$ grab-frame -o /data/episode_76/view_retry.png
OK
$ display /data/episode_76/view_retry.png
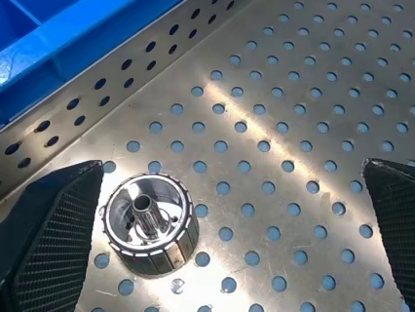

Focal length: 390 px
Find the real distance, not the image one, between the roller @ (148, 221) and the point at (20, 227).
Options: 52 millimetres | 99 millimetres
99 millimetres
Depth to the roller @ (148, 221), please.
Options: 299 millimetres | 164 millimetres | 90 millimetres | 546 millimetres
164 millimetres
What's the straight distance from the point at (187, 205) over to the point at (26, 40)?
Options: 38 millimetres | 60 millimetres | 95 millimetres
95 millimetres
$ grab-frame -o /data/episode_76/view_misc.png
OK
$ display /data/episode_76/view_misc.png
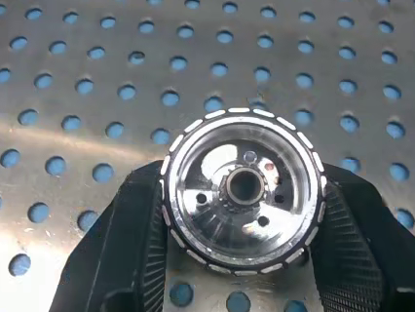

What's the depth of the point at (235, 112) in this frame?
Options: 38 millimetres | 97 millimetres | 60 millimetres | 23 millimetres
97 millimetres
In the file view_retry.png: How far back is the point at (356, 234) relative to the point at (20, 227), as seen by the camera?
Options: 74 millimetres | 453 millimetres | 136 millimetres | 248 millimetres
136 millimetres
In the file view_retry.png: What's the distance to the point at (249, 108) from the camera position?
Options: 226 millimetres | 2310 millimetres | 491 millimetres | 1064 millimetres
226 millimetres
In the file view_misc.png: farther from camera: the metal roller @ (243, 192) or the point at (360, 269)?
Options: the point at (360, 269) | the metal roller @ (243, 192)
the metal roller @ (243, 192)
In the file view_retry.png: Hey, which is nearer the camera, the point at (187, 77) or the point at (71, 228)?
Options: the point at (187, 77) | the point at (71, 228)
the point at (71, 228)
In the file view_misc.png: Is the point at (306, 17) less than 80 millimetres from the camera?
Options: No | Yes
No
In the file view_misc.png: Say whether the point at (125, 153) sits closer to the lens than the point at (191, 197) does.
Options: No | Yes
No
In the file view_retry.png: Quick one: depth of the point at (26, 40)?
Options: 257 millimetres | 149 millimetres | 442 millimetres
149 millimetres
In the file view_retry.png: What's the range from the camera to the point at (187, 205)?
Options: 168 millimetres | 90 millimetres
168 millimetres
